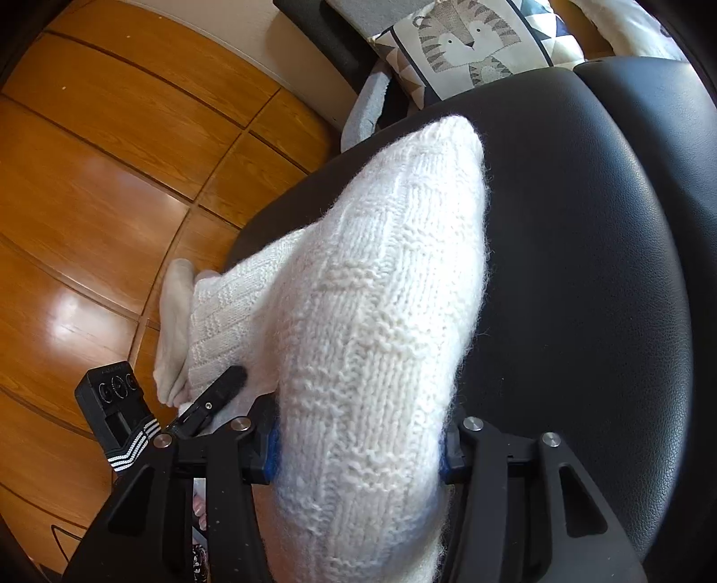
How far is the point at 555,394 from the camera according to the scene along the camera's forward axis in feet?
0.355

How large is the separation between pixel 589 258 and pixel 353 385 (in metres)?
0.152

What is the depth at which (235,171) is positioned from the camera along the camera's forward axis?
2.763ft

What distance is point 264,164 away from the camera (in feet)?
3.046

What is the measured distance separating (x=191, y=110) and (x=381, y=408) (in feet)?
3.706

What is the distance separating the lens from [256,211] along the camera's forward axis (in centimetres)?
89.7

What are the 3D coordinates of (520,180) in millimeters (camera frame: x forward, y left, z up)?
(168, -128, 91)

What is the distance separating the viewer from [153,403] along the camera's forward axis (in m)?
0.590

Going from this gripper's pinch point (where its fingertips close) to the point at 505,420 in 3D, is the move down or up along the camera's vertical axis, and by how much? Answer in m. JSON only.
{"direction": "down", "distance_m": 0.030}

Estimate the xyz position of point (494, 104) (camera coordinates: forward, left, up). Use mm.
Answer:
(212, -152, 210)

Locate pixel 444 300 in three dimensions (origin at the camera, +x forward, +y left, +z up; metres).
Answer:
(0.084, -0.029, 0.000)

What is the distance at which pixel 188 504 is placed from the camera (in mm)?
52

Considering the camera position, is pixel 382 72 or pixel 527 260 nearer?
pixel 527 260

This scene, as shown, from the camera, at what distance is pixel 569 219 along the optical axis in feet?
0.432

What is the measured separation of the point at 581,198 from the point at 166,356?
2.057 ft

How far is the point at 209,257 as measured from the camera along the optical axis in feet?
2.524

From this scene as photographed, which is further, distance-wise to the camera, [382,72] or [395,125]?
[382,72]

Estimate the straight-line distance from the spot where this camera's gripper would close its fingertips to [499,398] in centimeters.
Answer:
8.3

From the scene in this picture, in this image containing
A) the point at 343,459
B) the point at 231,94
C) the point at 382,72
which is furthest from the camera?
the point at 231,94

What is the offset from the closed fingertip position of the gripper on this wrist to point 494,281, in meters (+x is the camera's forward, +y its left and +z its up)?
(0.033, -0.090, 0.048)

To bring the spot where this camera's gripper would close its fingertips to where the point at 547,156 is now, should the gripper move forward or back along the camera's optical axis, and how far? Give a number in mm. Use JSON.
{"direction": "forward", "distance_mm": 25}

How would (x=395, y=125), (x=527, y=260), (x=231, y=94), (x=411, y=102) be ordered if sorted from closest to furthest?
(x=527, y=260), (x=395, y=125), (x=411, y=102), (x=231, y=94)

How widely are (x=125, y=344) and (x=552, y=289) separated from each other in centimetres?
86.6

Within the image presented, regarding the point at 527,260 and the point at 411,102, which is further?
the point at 411,102

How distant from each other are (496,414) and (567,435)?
0.045m

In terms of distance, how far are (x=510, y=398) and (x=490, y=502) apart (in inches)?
3.90

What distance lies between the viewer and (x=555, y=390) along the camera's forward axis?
0.109 metres
